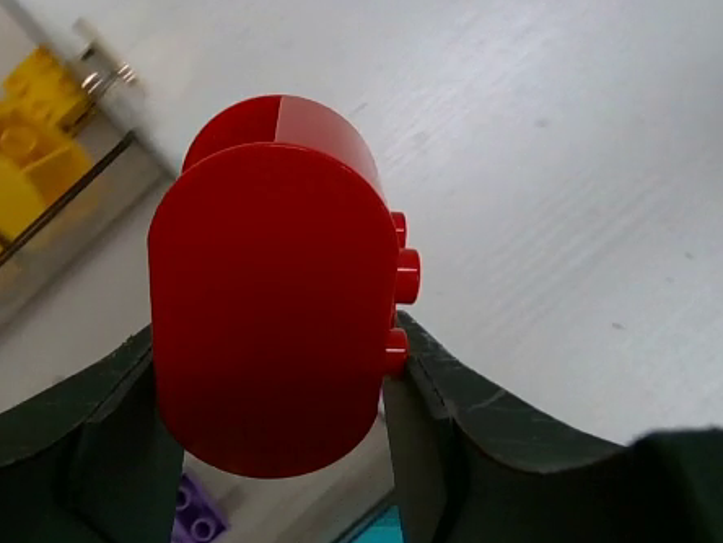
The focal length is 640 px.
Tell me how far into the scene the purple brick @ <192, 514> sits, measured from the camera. 26.3 centimeters from the camera.
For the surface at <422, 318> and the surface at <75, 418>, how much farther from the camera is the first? That's about 20.5 centimeters.
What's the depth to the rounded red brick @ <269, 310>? Roughly 9.9 centimeters from the viewpoint.
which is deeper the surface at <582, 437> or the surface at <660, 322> I'd go with the surface at <660, 322>.
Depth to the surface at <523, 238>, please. I'd say 28.7 centimeters.
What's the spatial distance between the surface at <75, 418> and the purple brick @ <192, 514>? roughly 20.1 centimeters
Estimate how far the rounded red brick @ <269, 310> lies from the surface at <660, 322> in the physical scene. Roughly 23.8 centimeters.
